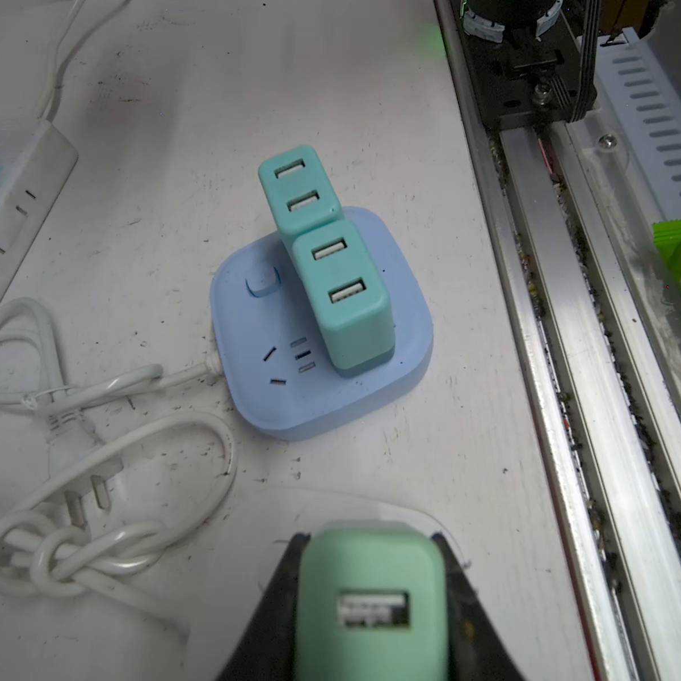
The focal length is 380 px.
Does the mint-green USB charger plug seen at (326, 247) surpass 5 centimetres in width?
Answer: nope
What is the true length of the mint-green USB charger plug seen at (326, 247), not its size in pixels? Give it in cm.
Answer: approx. 8.9 centimetres
